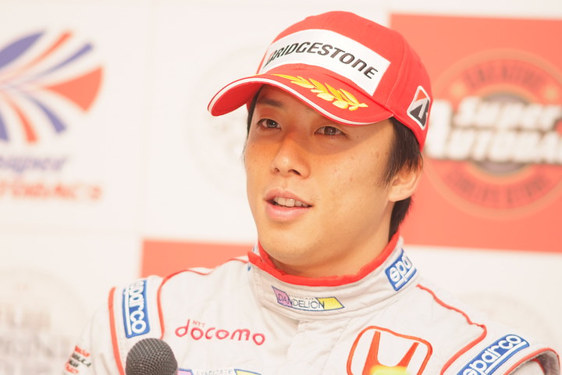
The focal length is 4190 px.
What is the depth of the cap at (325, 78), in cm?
399.0
